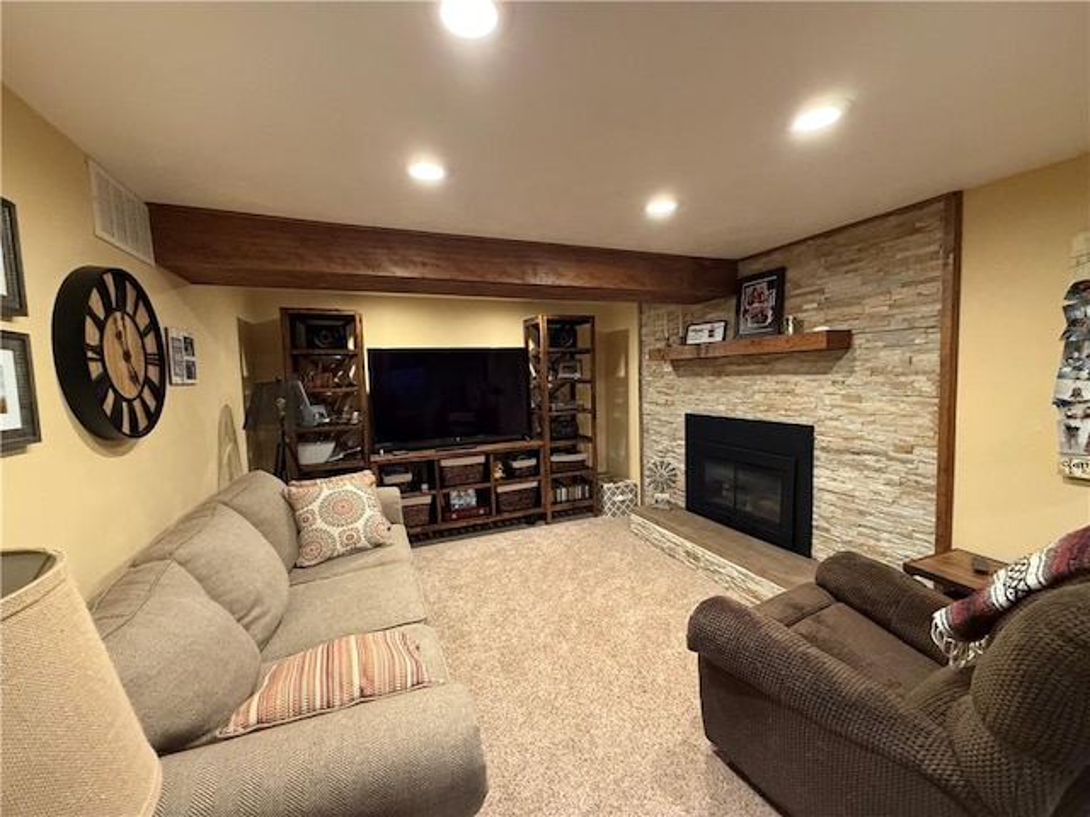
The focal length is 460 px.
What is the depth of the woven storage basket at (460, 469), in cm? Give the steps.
Edge pixels: (439, 473), (485, 469)
Real span: about 39.0 cm
Span in pixels = sqrt((485 - 439)^2 + (473 - 469)^2) = 46 px
Depth = focal length * real span / span in pixels = 460 * 39.0 / 46 = 390.0 cm
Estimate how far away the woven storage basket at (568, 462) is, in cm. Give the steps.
Edge pixels: (549, 463), (588, 462)
Real span: about 35.9 cm
Span in pixels = sqrt((588 - 549)^2 + (463 - 462)^2) = 39 px
Depth = focal length * real span / span in pixels = 460 * 35.9 / 39 = 423.4 cm
